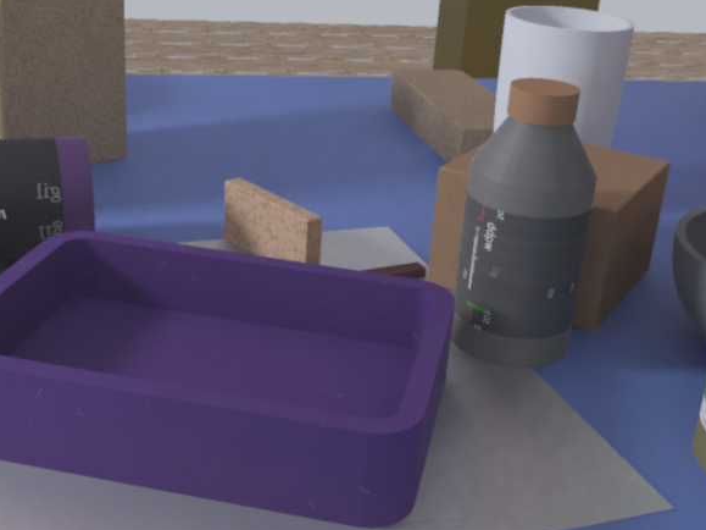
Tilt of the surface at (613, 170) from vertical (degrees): 90°
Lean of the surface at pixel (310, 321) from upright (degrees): 0°
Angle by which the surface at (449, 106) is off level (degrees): 1°
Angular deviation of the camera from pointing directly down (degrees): 66°
